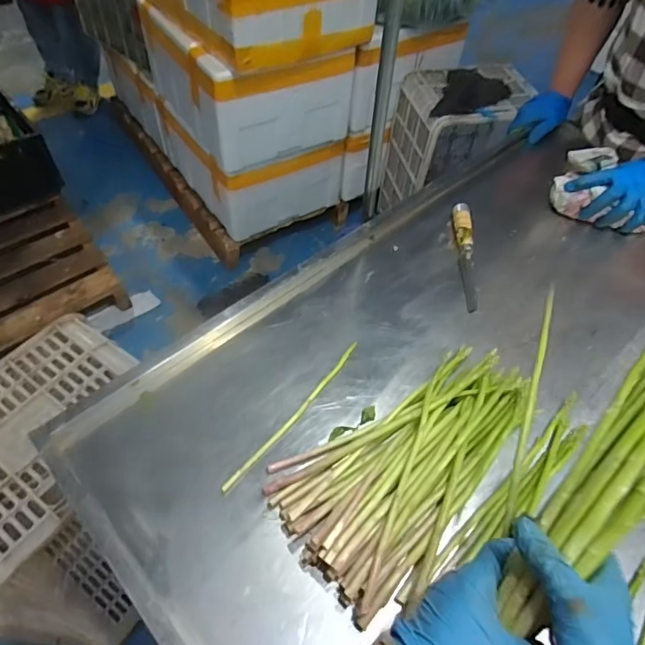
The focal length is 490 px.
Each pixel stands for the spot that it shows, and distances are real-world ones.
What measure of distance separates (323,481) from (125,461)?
0.741 feet

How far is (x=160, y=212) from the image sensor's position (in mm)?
1945

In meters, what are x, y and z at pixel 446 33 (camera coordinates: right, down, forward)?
(0.382, -0.895, 1.516)

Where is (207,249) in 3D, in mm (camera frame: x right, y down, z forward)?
(-431, -274, 1842)

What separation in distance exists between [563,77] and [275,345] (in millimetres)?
799

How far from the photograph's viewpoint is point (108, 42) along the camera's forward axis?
75.28 inches

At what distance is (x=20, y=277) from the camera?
157.4cm

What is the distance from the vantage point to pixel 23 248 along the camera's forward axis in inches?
64.91

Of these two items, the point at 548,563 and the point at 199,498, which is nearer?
the point at 548,563

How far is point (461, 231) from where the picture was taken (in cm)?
78.1

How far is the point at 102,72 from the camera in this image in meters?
2.30

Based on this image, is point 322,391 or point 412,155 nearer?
point 322,391

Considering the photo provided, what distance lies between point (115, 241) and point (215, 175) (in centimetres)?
54.4

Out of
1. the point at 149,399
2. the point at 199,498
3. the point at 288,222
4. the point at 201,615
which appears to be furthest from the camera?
the point at 288,222

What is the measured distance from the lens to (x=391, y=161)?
1738mm

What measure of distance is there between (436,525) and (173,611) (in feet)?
0.86

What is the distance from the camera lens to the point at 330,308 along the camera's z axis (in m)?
0.70

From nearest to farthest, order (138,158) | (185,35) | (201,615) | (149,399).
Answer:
1. (201,615)
2. (149,399)
3. (185,35)
4. (138,158)

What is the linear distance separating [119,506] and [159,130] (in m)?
1.74

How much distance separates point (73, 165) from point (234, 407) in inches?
73.77

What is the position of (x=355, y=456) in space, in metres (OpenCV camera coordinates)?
(0.037, 0.150, 0.546)

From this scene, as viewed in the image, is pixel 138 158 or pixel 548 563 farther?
pixel 138 158

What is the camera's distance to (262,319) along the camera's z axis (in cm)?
67.9
